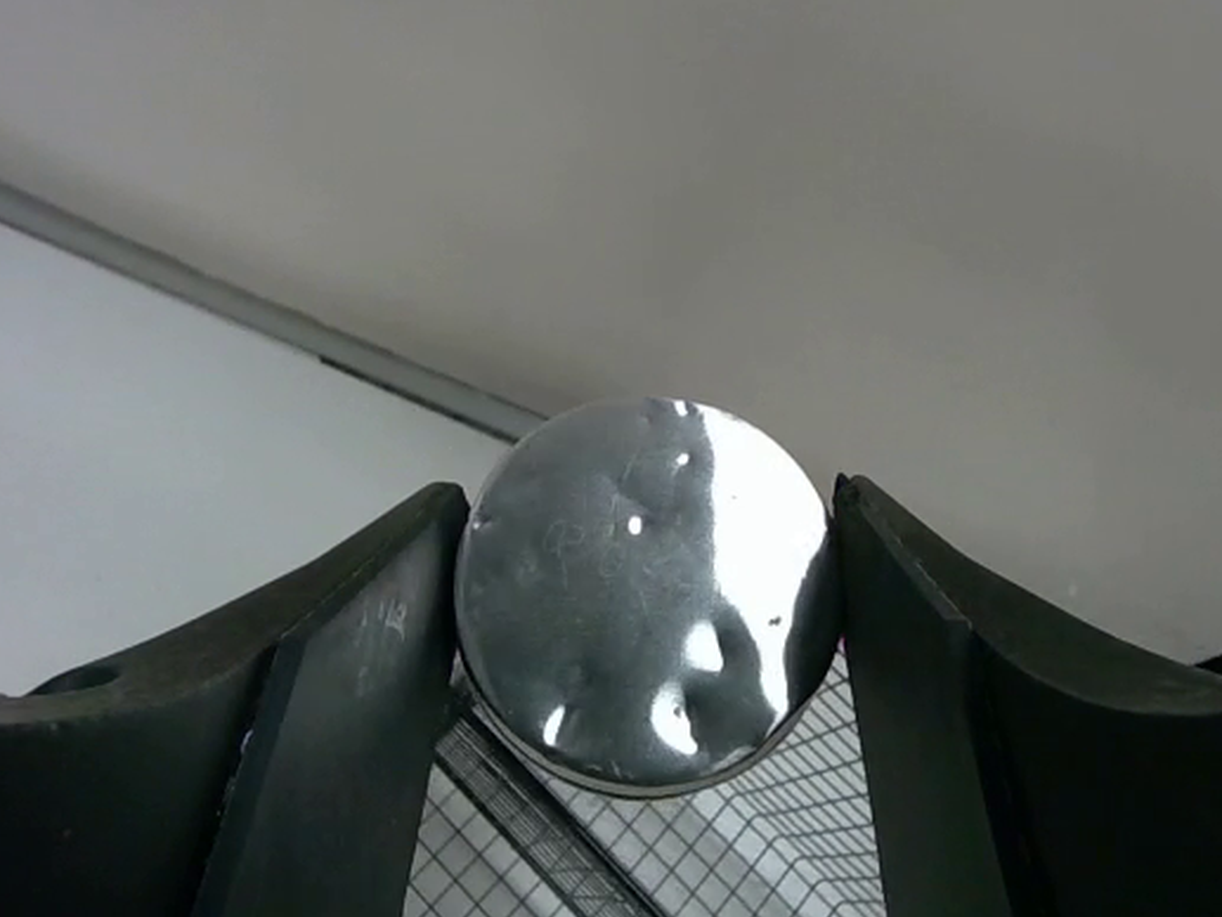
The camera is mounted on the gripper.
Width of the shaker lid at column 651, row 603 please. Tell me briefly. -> The true width of the shaker lid at column 651, row 603 is 5.5 cm.
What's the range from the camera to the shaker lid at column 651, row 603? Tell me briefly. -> Along the camera's viewing axis, the shaker lid at column 651, row 603 is 13.5 cm out.
